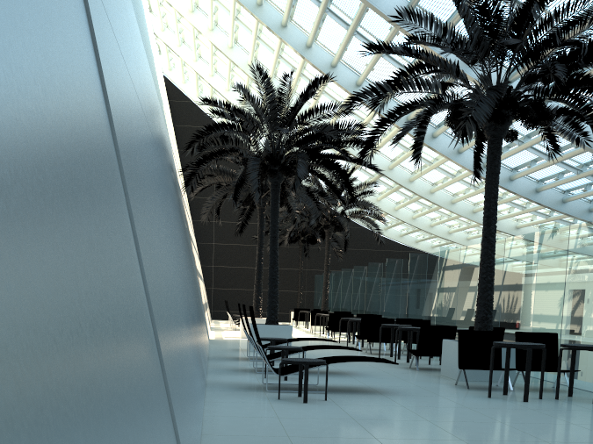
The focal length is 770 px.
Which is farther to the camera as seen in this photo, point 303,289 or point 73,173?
point 303,289

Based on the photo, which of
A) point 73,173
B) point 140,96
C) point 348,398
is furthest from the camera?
point 348,398

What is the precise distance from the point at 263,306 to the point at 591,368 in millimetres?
32213

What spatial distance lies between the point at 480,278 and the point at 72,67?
1115 centimetres

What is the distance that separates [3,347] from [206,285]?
4211cm

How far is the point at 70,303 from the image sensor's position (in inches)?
79.1

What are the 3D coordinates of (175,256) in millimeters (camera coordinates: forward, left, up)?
(9215, 1439, -407)

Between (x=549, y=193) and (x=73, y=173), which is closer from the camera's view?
(x=73, y=173)

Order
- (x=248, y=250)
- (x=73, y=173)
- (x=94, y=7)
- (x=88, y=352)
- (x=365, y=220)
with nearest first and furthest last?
(x=88, y=352), (x=73, y=173), (x=94, y=7), (x=365, y=220), (x=248, y=250)

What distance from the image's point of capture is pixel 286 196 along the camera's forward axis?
24.8 m

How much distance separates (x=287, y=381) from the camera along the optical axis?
38.3 feet

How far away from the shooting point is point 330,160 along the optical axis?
62.0 ft

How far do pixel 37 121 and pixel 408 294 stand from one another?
19.8 metres

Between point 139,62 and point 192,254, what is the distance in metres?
12.9

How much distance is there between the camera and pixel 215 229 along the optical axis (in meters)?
43.4

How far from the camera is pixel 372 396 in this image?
10150 mm

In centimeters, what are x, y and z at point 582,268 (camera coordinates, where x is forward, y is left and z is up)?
(1254, -456, -75)

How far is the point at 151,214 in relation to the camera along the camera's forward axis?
243 inches

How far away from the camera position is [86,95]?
3530 millimetres

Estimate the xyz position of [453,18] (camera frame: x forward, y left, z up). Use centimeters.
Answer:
(1840, -343, 431)

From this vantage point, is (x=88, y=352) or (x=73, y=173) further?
(x=73, y=173)

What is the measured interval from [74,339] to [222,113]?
16084 millimetres

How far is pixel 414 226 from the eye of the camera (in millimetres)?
38018
